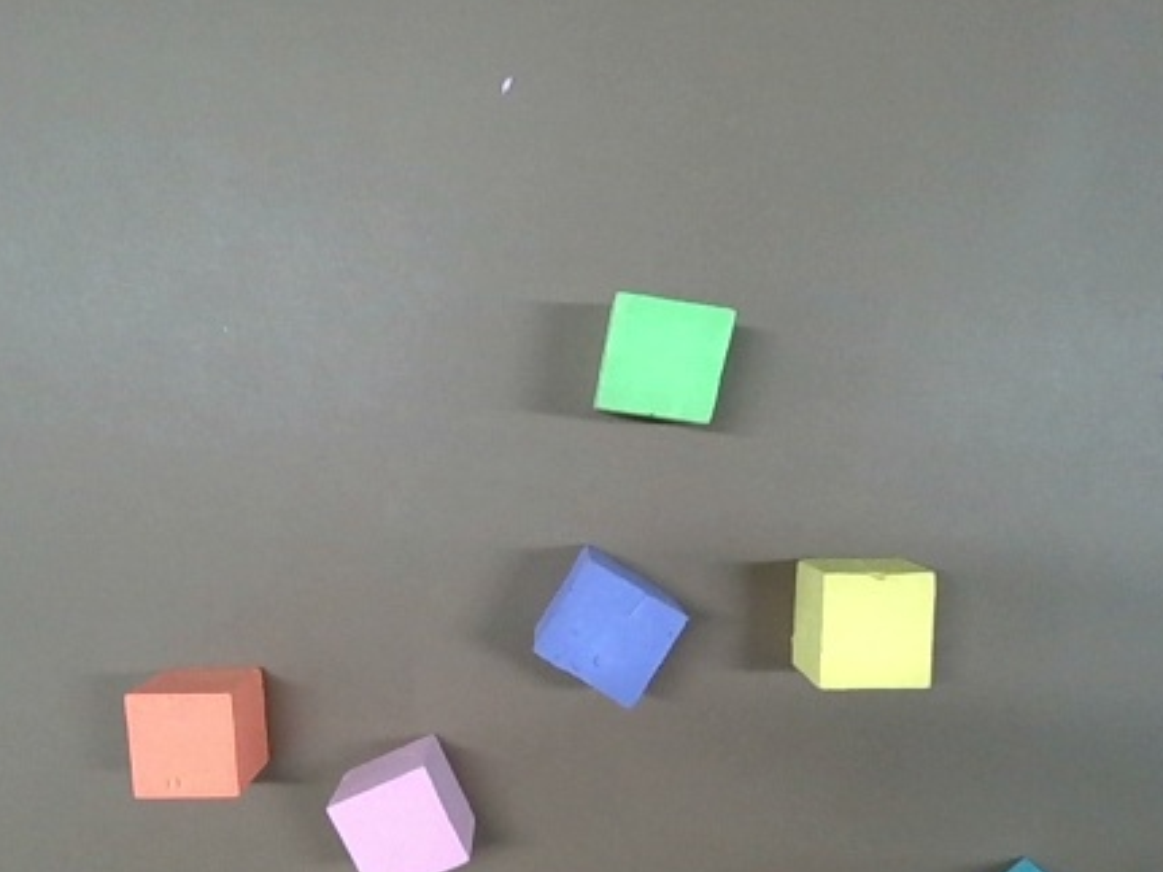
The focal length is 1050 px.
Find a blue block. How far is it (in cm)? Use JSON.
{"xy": [608, 633], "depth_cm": 55.6}
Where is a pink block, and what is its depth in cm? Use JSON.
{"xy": [398, 808], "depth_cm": 57.1}
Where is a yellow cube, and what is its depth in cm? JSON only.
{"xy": [864, 608], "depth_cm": 54.9}
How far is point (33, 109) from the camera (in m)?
0.583
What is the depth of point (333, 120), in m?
0.579
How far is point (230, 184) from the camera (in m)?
0.585
